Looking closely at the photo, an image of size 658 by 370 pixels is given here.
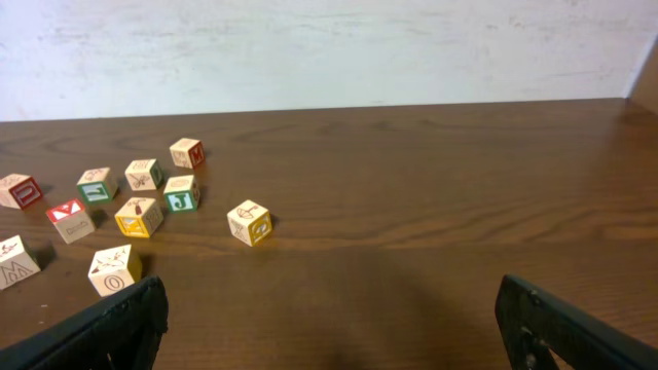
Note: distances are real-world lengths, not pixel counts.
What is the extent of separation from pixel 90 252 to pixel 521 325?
0.384 meters

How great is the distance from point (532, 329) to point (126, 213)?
36.2cm

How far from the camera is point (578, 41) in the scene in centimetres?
55.2

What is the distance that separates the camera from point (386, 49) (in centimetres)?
55.0

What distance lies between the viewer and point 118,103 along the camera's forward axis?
58.5 centimetres

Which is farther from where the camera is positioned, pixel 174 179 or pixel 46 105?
pixel 46 105

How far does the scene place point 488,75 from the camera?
580 mm

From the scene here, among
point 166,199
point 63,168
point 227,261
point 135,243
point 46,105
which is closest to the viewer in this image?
point 227,261

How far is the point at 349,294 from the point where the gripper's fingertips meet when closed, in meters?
0.203

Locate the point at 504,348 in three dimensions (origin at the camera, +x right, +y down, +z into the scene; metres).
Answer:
(0.132, 0.122, 0.245)

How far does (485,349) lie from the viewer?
0.244 meters

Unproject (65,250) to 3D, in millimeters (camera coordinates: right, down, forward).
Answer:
(-267, 68, 339)

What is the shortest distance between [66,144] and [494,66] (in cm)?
72.0

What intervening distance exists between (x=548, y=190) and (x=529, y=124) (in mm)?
183

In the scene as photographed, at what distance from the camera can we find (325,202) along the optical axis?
1.274 ft

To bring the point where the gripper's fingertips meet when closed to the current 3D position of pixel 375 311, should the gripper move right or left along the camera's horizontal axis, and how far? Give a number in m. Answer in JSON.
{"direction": "right", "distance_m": 0.041}

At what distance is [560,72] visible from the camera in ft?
1.901

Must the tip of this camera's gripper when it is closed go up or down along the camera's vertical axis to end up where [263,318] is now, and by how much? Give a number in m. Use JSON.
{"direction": "down", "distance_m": 0.075}

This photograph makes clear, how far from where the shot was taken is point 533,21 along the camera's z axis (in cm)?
53.3

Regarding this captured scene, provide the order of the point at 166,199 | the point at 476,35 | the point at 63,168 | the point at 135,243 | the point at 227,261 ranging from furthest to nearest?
1. the point at 476,35
2. the point at 63,168
3. the point at 166,199
4. the point at 135,243
5. the point at 227,261

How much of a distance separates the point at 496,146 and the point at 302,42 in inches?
13.32

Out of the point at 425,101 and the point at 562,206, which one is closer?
the point at 562,206

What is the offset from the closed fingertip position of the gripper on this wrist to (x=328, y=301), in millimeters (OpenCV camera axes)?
(2, 65, 187)

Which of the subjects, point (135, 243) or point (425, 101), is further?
point (425, 101)

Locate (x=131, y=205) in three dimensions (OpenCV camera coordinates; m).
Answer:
(-0.205, 0.023, 0.350)

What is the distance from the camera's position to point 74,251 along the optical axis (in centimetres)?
33.7

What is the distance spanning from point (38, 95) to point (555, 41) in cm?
88.6
